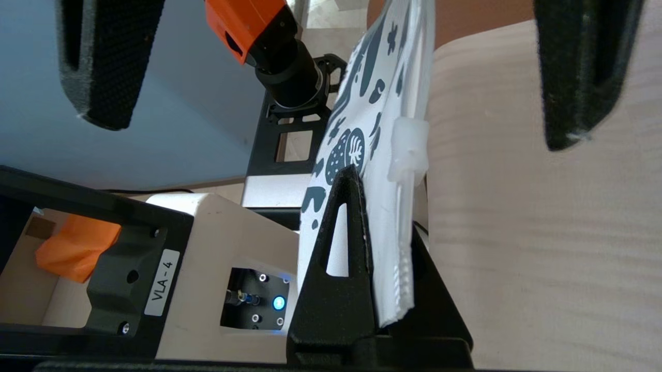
- viewer distance to the surface at (232, 167): 139.7 cm.
- range the surface at (49, 111) to the surface at (250, 258): 120.3 cm.
- closer: the surface at (250, 258) or the surface at (122, 278): The surface at (122, 278).
